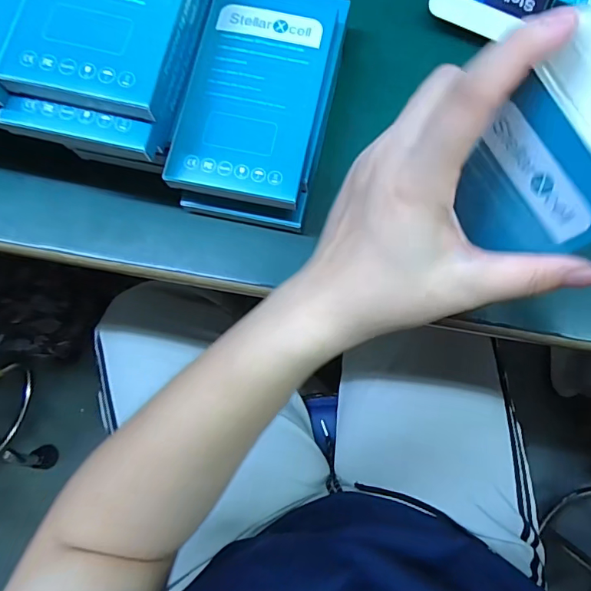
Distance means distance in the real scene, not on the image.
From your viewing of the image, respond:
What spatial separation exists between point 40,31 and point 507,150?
0.783 ft

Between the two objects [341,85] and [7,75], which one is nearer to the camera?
[7,75]

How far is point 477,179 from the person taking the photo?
19.6cm

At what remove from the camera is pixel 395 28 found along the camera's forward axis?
1.063 feet

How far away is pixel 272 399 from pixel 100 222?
0.561 feet

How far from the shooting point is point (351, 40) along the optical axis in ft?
1.070

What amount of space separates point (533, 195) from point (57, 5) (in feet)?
0.840

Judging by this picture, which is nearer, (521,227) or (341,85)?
(521,227)

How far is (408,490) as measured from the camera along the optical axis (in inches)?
17.72

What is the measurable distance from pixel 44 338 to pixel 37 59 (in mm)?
557

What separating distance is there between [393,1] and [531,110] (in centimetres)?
22.2

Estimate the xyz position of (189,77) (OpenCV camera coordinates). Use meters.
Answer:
(-0.061, -0.132, 0.282)

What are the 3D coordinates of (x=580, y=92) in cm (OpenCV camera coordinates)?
(11.1, -7.9, 16.1)

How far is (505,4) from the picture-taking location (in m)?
0.305

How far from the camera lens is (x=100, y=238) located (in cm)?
31.2

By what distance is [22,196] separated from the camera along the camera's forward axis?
0.324 metres

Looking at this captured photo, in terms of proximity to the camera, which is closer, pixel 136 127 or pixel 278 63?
pixel 136 127

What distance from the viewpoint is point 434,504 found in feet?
1.435

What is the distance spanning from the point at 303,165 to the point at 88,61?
11.9cm

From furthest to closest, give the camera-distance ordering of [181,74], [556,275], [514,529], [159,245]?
[514,529], [159,245], [181,74], [556,275]

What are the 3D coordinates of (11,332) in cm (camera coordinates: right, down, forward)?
(-36.9, 4.9, 65.5)

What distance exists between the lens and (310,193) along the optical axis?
29.3 centimetres

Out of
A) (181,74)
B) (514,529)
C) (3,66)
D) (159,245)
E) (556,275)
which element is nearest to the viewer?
(556,275)
